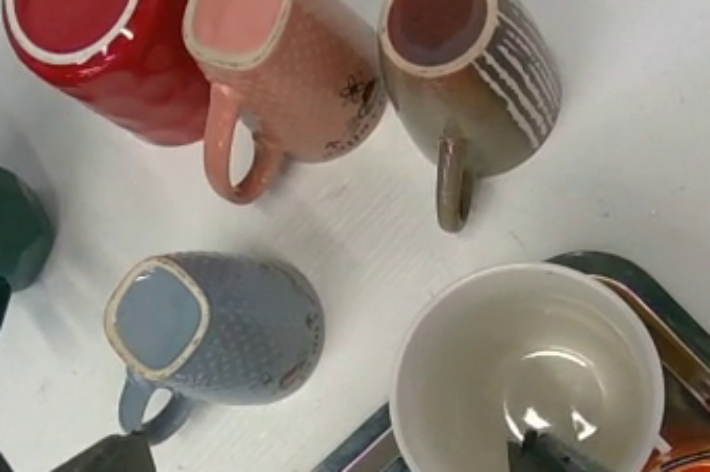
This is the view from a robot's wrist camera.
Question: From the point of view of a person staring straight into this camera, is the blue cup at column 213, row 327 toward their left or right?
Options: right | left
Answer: right

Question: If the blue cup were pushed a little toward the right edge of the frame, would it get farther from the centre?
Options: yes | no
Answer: no

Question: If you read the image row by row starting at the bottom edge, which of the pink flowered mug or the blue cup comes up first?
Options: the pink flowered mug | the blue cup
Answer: the blue cup

